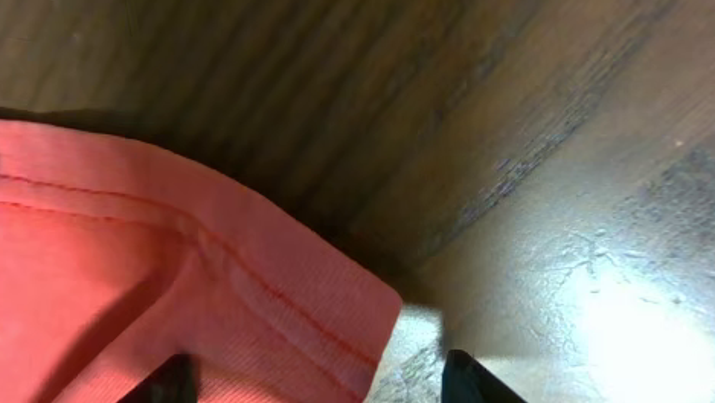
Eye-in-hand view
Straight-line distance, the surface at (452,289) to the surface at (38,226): 88 millimetres.
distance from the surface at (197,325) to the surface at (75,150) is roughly 43 millimetres
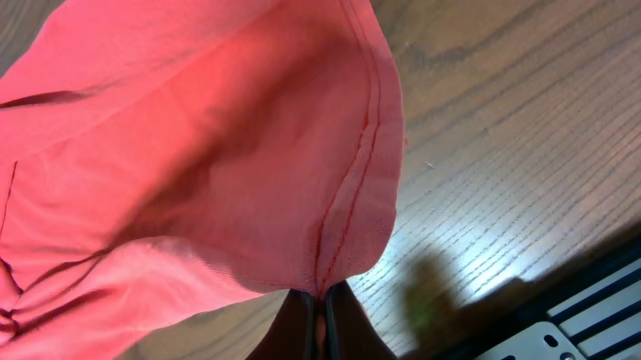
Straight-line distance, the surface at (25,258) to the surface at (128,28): 248 millimetres.
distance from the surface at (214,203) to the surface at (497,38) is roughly 242 millimetres
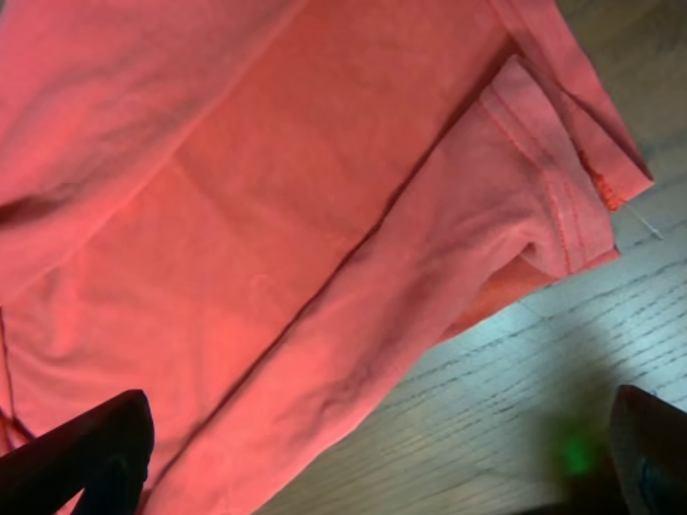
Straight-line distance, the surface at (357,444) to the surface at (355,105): 198 millimetres.
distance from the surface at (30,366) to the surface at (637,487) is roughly 386 millimetres
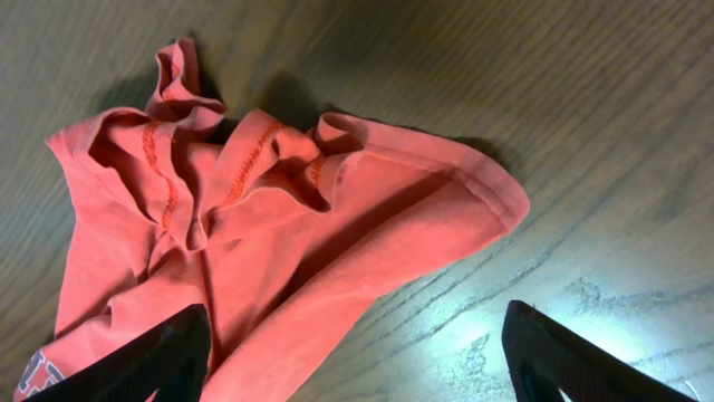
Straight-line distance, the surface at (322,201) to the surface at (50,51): 240 millimetres.
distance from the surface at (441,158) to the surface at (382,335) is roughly 111 millimetres
